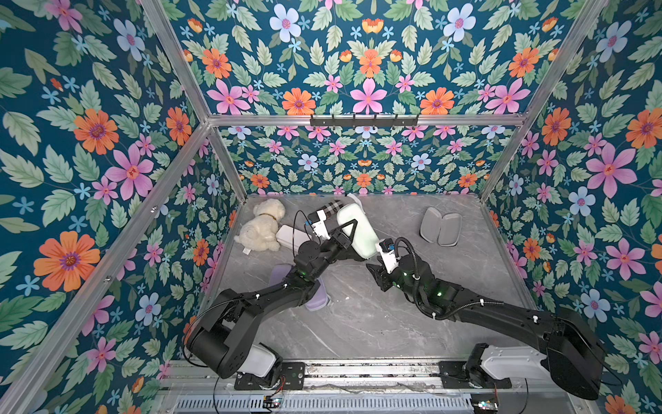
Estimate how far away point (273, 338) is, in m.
0.827
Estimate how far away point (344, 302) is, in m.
0.905
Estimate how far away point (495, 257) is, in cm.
102.6
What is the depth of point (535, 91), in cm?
88.3
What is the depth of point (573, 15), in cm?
72.2
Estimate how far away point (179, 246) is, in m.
0.841
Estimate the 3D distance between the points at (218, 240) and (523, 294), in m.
1.240
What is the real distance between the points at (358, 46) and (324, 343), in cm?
93.8
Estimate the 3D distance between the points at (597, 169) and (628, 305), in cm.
36.3
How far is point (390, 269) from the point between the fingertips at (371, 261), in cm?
10.4
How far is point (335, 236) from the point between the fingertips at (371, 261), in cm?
16.7
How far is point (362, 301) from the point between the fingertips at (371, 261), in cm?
19.5
